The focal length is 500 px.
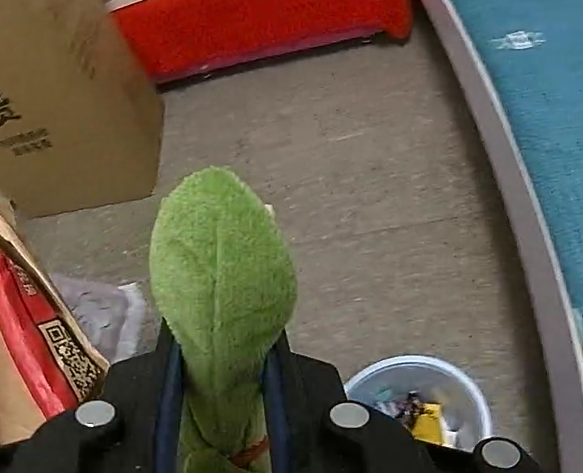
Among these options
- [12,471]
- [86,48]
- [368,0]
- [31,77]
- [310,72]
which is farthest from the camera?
[310,72]

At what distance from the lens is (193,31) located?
1262 millimetres

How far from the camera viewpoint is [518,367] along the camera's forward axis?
0.911m

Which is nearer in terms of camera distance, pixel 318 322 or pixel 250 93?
pixel 318 322

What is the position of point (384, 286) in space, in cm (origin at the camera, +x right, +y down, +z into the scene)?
(20.2, 10.9, 106.6)

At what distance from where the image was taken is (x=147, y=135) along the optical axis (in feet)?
4.256

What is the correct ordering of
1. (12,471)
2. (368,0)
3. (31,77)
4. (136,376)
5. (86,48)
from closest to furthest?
1. (12,471)
2. (136,376)
3. (31,77)
4. (86,48)
5. (368,0)

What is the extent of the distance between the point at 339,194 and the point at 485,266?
0.390 meters

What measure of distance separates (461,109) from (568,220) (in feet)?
2.360

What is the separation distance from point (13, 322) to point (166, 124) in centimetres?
137.8

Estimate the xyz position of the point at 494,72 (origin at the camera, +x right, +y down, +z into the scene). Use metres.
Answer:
(0.346, -0.262, 0.750)

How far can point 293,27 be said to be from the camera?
1.287 meters

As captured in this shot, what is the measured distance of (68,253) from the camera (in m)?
1.280

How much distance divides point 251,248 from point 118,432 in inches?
1.93

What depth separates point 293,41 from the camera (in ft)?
4.377

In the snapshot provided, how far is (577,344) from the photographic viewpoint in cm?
54.0

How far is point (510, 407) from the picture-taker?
2.880 feet

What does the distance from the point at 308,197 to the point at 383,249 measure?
0.766ft

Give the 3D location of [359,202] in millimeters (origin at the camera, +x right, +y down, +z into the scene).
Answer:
(162, -79, 1177)

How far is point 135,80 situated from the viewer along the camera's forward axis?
126.0 centimetres

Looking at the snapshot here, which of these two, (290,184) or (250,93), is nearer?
(290,184)

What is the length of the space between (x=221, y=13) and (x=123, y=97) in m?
0.346

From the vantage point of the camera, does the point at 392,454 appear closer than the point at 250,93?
Yes
